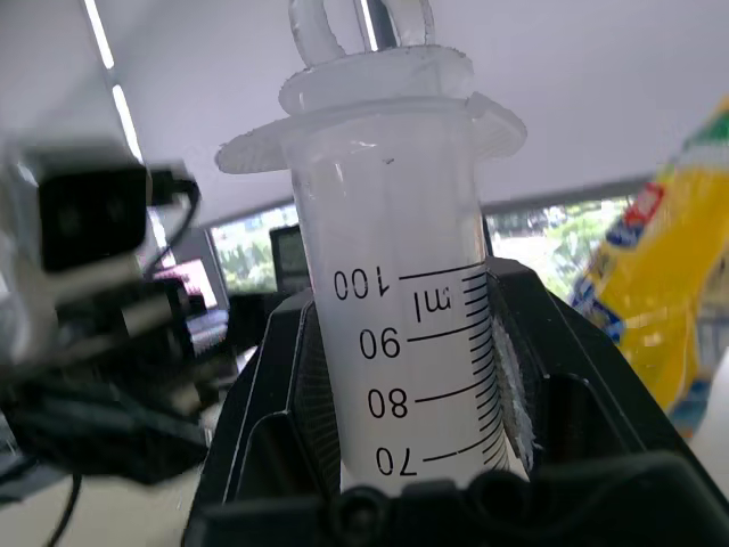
**Compute the depth of the point at (309, 214) in camera coordinates. [inches] Round it. Spell it out.**
Three inches.

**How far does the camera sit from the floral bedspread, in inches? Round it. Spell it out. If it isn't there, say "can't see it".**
can't see it

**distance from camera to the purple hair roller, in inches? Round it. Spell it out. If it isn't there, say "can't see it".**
can't see it

